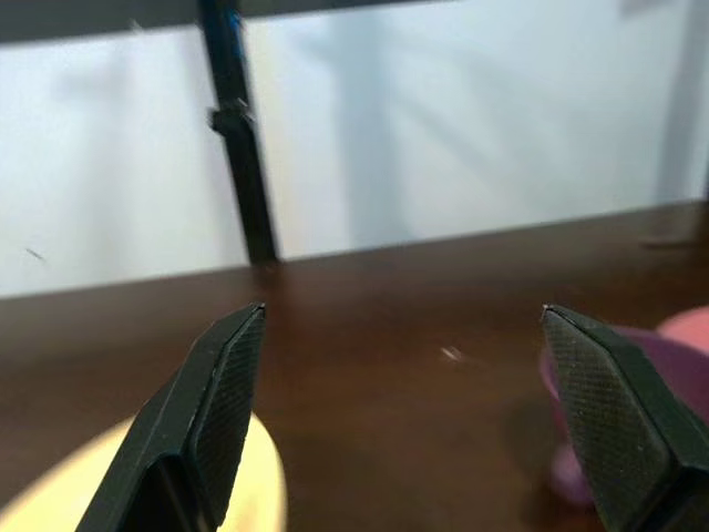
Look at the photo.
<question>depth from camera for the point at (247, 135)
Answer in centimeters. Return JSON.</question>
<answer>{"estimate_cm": 61.9}</answer>
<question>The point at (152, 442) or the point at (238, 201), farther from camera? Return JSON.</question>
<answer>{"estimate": "point at (238, 201)"}</answer>
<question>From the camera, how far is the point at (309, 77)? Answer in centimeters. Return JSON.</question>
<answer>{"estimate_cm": 64.8}</answer>
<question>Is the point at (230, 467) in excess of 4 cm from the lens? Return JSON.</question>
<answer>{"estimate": true}</answer>
